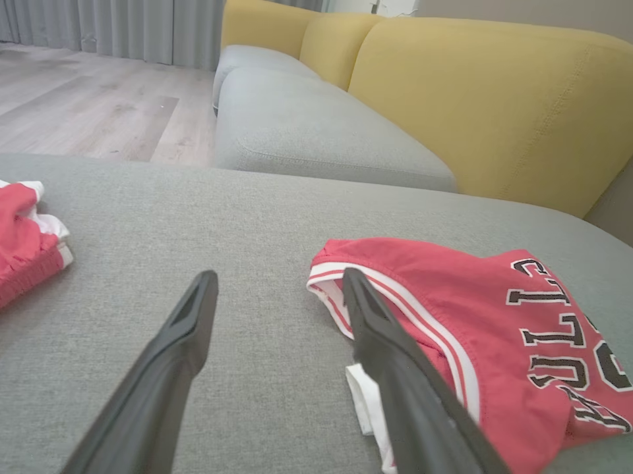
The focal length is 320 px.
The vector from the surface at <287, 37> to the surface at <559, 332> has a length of 2.91 metres.
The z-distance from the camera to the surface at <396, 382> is 0.07 metres.
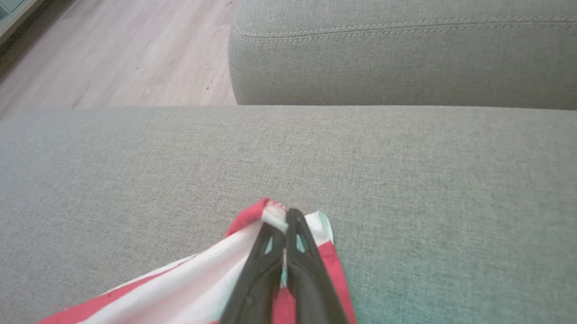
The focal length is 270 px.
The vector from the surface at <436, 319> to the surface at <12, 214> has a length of 0.34 metres.
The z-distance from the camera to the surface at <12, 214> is 0.23 metres.
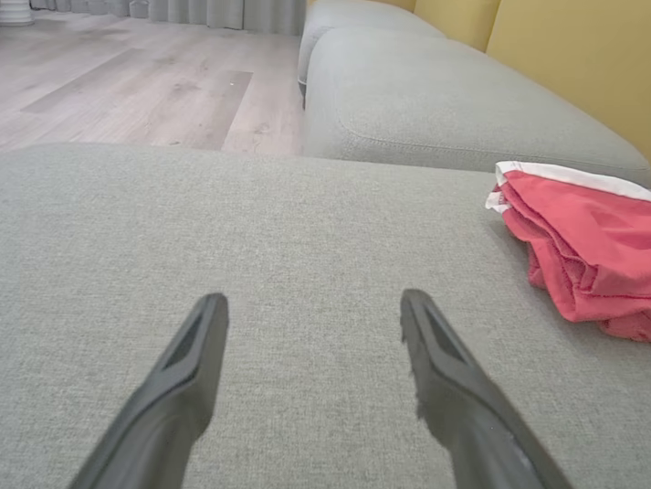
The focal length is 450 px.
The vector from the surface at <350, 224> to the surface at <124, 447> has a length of 0.29 metres.
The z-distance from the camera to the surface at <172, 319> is 0.25 metres.
